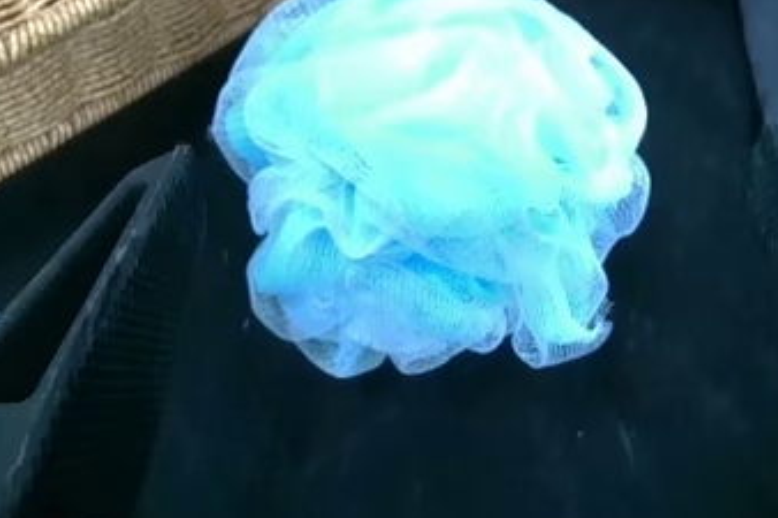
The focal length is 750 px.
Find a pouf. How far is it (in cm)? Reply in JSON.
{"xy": [431, 155], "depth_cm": 20.3}
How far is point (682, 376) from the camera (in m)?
0.288
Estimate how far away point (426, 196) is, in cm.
20.2
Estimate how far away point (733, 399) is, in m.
0.287
